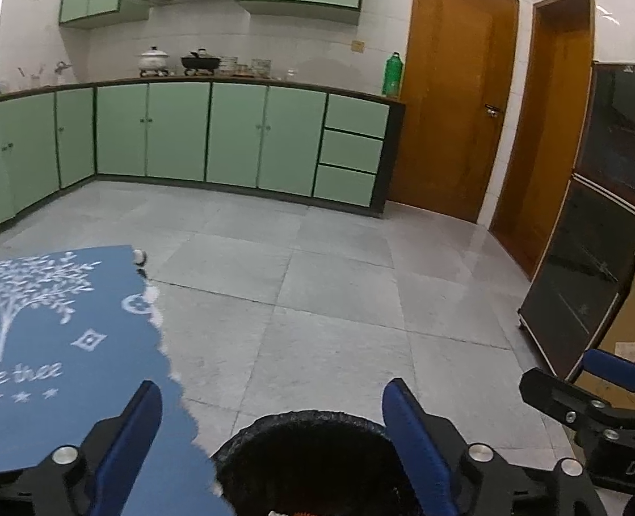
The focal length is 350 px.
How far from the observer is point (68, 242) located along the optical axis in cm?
134.4

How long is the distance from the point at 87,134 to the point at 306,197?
1649 mm

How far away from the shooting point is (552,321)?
1.122 metres

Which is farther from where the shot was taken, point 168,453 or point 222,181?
point 222,181

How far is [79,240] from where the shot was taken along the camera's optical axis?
138.6cm

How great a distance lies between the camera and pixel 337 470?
48.9 cm

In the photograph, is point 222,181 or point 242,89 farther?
point 222,181

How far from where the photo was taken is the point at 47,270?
0.324m

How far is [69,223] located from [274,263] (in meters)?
1.159

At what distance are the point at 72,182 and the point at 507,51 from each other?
338.9 centimetres

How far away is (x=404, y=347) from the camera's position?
112.3cm

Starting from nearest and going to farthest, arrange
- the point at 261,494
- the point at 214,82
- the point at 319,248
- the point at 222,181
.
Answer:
the point at 261,494
the point at 319,248
the point at 214,82
the point at 222,181

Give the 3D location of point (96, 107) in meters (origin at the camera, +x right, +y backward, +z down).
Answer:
(-1.536, -1.968, -1.143)

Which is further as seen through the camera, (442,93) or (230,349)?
(442,93)

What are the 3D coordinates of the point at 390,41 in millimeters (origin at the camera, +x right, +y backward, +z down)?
(583, -2163, -1593)

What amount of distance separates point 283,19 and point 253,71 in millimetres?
623

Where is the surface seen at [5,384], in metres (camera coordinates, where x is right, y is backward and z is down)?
(-0.249, -0.181, 0.097)

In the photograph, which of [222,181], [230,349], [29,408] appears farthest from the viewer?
[222,181]

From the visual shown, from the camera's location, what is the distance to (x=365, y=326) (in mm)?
1190

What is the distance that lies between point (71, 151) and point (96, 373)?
2.349 meters

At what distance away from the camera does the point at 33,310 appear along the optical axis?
0.264 meters

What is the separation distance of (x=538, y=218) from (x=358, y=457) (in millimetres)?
2386

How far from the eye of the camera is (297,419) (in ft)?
1.516
